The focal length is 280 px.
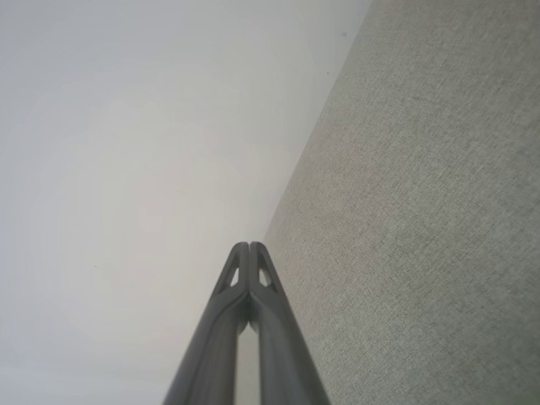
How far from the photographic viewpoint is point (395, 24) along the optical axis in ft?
0.823

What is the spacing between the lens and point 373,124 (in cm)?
23.7

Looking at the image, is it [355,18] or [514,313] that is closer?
[514,313]

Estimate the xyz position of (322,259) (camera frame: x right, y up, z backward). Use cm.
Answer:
(4.7, -5.2, -25.7)

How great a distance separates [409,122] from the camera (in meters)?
0.199

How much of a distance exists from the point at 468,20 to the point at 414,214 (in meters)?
0.123

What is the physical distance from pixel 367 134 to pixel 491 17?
0.103 metres

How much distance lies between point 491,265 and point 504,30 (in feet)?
0.402

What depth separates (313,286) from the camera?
0.262m

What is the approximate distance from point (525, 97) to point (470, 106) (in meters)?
0.027

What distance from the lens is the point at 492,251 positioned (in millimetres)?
134

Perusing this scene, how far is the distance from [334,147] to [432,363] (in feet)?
0.654

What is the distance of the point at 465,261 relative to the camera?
0.144 metres

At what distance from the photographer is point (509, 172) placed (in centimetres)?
13.4

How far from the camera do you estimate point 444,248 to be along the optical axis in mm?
155

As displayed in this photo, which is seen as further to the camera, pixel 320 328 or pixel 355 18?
pixel 355 18

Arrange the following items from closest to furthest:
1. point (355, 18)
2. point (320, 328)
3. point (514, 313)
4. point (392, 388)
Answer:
point (514, 313), point (392, 388), point (320, 328), point (355, 18)

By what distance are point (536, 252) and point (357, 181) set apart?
0.419 ft

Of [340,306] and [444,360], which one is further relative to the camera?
[340,306]

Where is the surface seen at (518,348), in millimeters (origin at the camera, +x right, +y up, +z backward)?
(102, -60, -117)

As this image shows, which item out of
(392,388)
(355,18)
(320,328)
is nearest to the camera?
(392,388)

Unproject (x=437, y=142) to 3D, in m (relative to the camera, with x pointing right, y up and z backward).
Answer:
(0.100, 0.036, -0.174)
